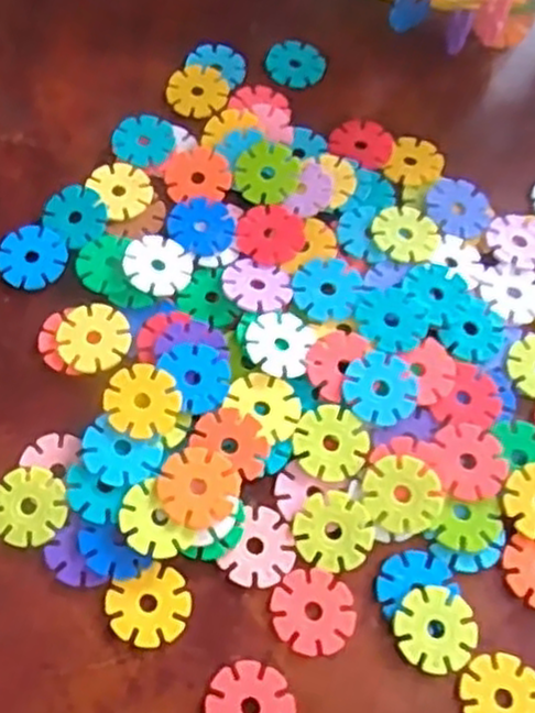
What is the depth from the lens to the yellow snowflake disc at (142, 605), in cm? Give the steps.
Edge pixels: (104, 605), (192, 605)
Actual size across the line of sight ≈ 3.4 cm
Apparent size = 192 - 104 = 88 px
Focal length ≈ 810 px
Depth = focal length · actual size / apparent size = 810 · 3.4 / 88 = 31.3 cm
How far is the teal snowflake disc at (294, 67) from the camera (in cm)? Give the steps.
Edge pixels: (263, 64), (326, 64)
Actual size across the line of sight ≈ 3.4 cm
Apparent size = 326 - 263 = 63 px
Depth = focal length · actual size / apparent size = 810 · 3.4 / 63 = 43.7 cm
